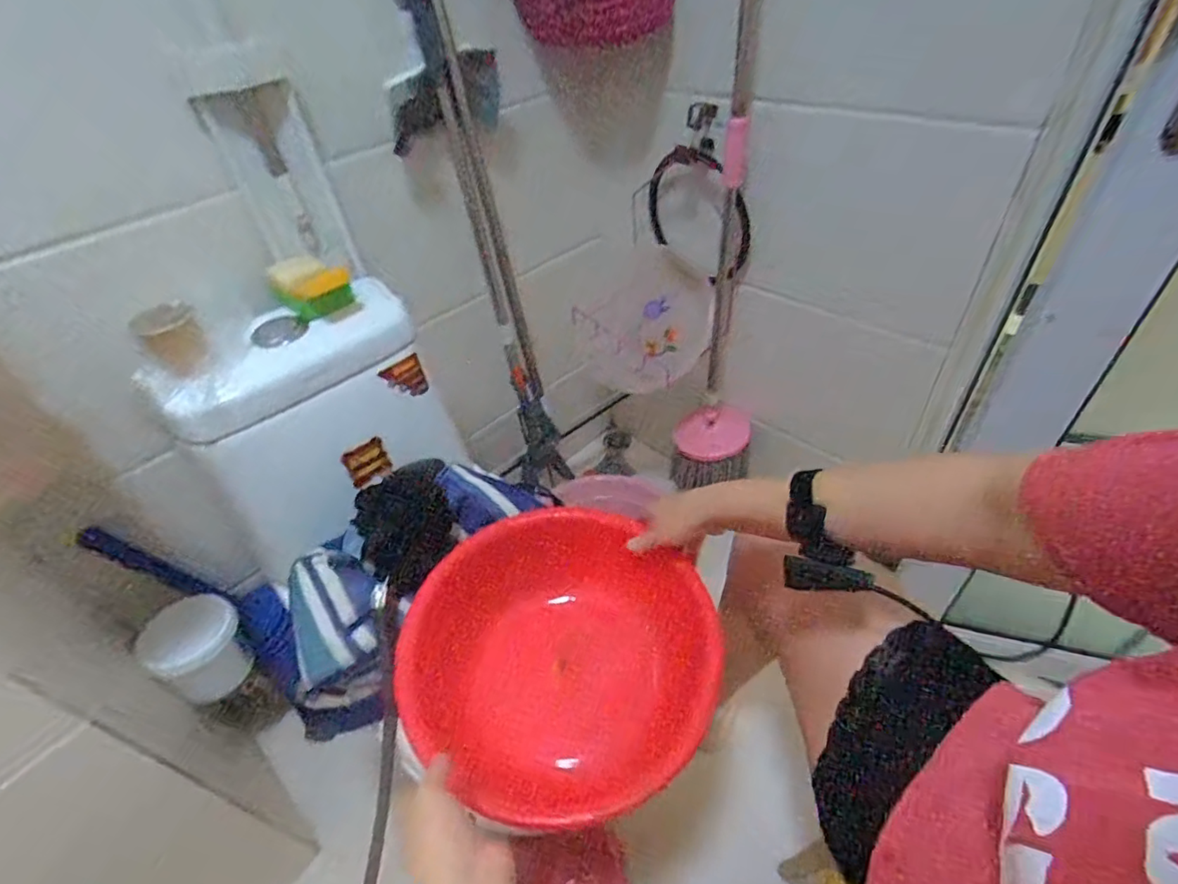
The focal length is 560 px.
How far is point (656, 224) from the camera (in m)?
0.959
